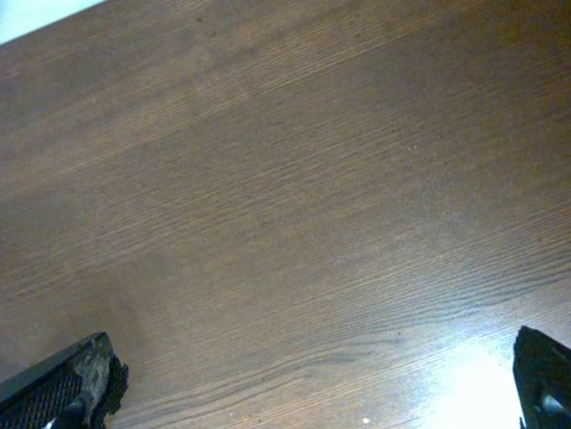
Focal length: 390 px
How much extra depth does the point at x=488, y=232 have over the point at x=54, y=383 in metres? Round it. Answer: 0.29
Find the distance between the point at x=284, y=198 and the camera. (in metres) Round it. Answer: 0.38
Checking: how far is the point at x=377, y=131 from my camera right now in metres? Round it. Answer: 0.37
